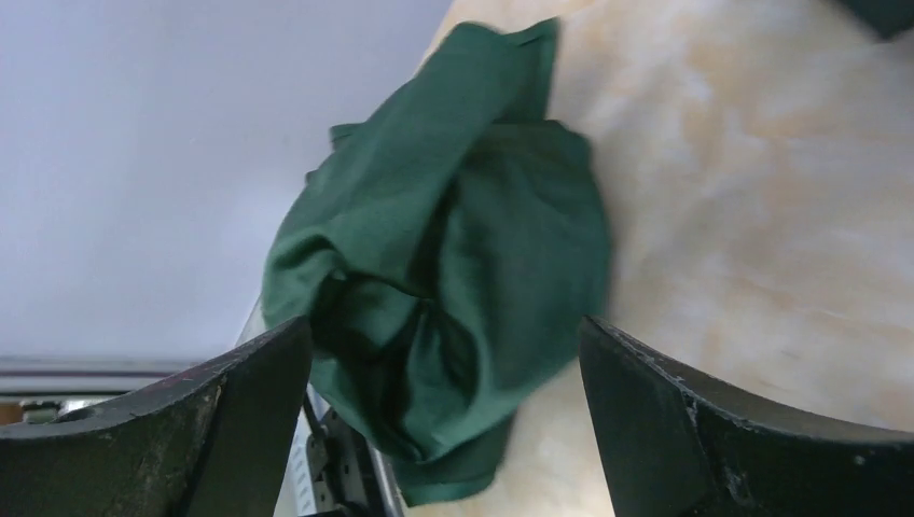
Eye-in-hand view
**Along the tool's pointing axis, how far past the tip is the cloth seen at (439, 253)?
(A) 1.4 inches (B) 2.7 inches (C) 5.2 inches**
(A) 1.4 inches

